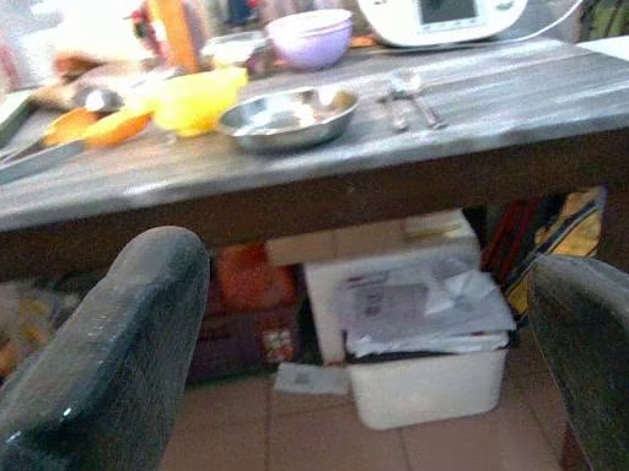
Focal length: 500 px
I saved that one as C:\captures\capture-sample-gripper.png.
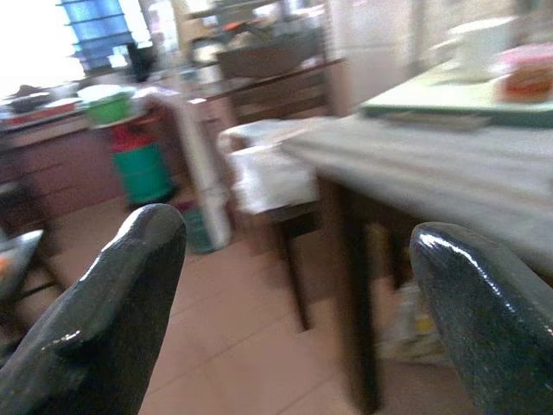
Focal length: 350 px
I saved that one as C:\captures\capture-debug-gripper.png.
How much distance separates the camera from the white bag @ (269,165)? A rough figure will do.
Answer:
Roughly 88cm
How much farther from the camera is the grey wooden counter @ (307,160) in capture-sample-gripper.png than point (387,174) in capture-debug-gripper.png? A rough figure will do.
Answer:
8cm
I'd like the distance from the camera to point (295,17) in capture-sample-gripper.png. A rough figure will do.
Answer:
Roughly 89cm
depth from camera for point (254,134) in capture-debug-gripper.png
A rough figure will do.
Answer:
Roughly 98cm
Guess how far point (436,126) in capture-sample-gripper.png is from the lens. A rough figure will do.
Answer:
Roughly 51cm
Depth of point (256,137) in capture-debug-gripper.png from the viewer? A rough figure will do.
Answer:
Roughly 97cm
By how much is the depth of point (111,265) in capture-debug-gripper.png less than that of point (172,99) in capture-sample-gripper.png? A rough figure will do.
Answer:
51cm
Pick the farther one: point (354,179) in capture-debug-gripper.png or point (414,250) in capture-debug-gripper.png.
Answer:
Point (354,179) in capture-debug-gripper.png
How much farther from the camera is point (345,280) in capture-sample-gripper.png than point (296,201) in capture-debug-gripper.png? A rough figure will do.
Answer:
19cm
